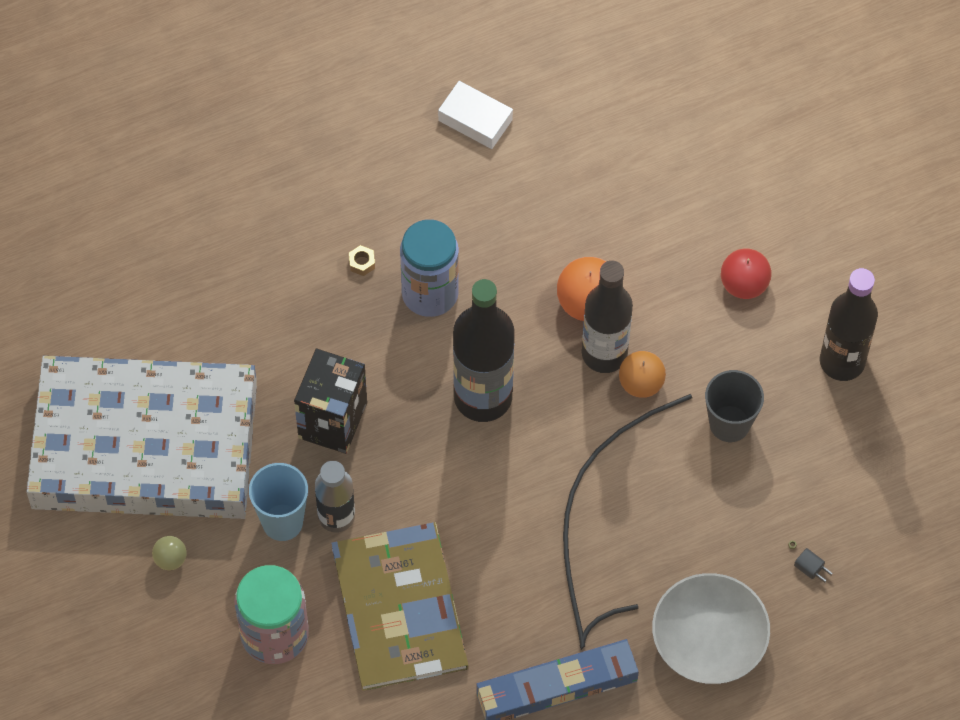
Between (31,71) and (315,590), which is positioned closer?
(315,590)

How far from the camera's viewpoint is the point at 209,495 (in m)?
4.086

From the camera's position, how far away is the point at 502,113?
4.355 m

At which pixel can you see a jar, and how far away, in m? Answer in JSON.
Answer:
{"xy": [429, 268], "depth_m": 4.132}

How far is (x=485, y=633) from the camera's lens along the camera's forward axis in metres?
4.068

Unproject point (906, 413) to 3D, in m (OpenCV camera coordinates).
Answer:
(0.548, 0.069, 4.200)

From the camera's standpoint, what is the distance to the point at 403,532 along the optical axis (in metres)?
4.108

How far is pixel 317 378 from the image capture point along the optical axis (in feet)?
13.409

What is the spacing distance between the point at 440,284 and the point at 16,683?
28.84 inches

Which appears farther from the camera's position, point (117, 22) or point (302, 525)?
point (117, 22)

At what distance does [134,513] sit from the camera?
13.561ft

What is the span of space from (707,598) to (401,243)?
0.594 meters

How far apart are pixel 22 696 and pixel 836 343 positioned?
110.9 centimetres

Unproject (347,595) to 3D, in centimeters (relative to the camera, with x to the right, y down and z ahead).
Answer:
(-16.5, 29.3, 407.2)

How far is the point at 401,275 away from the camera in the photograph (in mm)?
4206

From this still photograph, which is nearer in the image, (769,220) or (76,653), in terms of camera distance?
(76,653)

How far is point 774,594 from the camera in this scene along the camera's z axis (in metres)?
4.092

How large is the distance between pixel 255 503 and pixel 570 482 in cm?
40.6
